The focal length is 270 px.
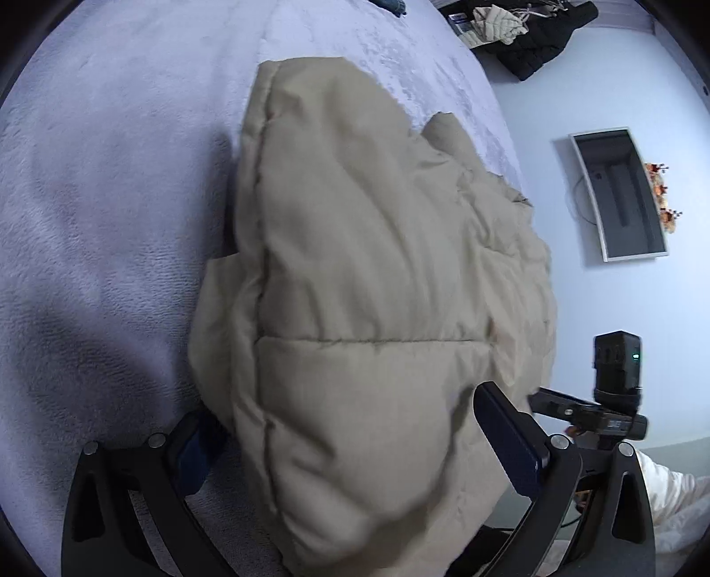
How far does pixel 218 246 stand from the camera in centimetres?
9.2

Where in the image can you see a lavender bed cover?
(98,187)

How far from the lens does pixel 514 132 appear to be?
124.3cm

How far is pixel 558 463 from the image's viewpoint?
0.05 metres

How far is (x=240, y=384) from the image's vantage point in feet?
0.20

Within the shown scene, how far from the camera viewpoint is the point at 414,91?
0.26 metres

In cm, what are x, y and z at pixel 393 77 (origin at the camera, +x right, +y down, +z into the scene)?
(4.1, -26.1, 23.4)

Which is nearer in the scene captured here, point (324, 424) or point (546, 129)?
point (324, 424)

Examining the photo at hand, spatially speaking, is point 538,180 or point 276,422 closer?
point 276,422

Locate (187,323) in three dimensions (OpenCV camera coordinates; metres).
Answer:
(-0.060, 0.007, 0.083)

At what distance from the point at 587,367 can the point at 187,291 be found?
1.71 meters

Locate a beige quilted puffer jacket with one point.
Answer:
[376, 275]

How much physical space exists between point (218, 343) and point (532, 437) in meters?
0.10

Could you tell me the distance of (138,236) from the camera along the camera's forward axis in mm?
67

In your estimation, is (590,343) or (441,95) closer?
(441,95)

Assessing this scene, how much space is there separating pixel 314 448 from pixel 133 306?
71mm

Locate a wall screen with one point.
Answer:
[620,190]

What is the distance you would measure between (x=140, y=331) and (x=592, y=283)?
1.68m

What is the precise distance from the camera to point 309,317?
0.200 ft

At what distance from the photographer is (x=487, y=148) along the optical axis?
46.0 cm
